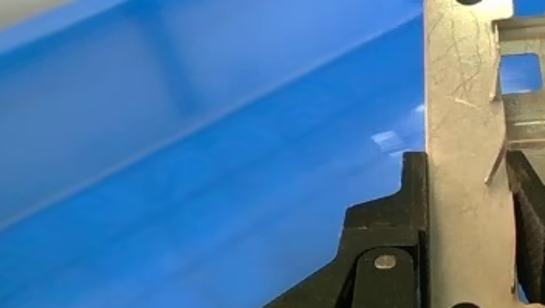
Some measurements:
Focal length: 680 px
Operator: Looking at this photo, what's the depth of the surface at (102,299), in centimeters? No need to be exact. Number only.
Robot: 25
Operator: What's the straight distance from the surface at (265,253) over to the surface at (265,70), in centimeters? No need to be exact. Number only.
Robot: 9
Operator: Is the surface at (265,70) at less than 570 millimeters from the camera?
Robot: yes
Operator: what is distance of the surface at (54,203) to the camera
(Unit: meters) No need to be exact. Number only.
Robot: 0.29
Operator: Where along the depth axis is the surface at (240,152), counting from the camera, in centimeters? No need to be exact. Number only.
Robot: 28
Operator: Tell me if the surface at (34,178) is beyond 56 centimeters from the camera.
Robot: no
